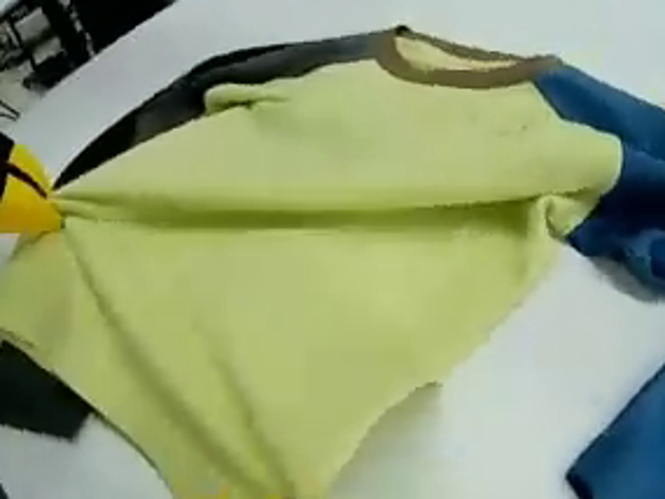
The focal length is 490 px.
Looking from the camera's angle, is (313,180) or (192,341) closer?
(192,341)

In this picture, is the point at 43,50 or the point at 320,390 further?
the point at 43,50

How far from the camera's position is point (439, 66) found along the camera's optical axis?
31.5cm

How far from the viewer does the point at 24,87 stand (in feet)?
8.877

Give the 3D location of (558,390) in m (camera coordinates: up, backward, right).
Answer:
(-0.051, -0.165, 0.086)

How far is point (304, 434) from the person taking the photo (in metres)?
0.156

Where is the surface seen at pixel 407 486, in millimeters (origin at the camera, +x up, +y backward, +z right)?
(-82, -156, 27)

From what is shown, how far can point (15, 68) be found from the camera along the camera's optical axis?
3.099 meters

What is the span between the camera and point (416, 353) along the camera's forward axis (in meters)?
0.184

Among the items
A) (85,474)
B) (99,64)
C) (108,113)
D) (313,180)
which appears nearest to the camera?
(85,474)

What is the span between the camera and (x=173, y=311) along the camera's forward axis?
20.7 cm

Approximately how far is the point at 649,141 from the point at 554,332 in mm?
138

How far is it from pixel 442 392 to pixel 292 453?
0.202ft

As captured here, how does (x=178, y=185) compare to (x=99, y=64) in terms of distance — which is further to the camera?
(x=99, y=64)

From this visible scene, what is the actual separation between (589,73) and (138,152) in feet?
0.978

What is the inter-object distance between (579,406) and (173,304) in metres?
0.174

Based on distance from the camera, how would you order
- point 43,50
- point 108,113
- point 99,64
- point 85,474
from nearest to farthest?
point 85,474
point 108,113
point 99,64
point 43,50

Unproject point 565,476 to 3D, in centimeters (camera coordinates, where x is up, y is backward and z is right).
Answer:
(-7.7, -14.4, 8.3)

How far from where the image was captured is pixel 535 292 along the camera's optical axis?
0.194 meters

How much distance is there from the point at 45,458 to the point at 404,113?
266 mm

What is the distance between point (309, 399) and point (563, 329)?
10.4cm

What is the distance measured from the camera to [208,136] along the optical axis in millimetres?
277

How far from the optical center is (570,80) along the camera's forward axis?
0.886 ft
